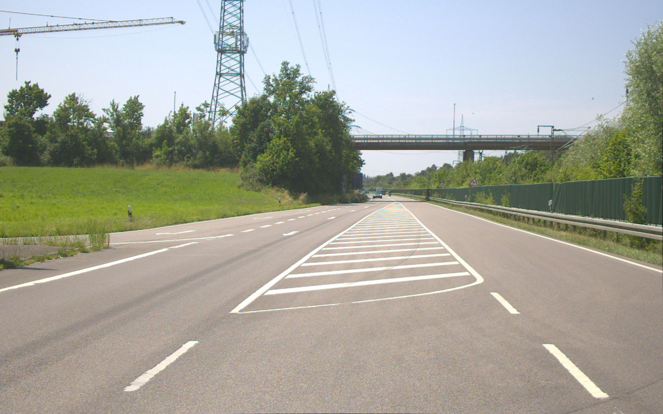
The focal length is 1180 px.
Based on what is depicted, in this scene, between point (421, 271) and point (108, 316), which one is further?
point (421, 271)

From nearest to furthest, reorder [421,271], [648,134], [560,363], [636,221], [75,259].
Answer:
[560,363]
[421,271]
[75,259]
[636,221]
[648,134]

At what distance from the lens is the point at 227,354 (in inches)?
439

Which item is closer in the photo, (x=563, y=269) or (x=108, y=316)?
(x=108, y=316)

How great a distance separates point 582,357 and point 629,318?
12.5ft

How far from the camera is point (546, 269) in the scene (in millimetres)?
22947

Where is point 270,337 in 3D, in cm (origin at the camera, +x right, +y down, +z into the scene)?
(-61, 140, 1235)

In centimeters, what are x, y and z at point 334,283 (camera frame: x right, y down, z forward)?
(9, 131, 1942)

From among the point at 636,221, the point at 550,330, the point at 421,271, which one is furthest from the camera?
the point at 636,221

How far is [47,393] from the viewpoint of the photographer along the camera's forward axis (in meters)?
8.96

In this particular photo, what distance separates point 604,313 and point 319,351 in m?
5.01

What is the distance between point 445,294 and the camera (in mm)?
17522

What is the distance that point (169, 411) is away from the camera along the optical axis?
819 centimetres

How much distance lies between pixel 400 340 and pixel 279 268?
10888 mm

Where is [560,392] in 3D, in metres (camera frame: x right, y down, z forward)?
(1.76, 1.44, 9.02)

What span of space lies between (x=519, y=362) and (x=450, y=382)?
1.33 metres

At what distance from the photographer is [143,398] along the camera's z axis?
8.73 m

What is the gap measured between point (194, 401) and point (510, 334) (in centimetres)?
497

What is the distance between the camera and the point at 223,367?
10279 mm

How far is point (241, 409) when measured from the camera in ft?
27.7

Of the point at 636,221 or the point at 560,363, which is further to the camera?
the point at 636,221

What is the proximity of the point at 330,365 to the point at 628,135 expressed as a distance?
40.8 metres

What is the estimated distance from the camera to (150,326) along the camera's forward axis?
43.9 feet
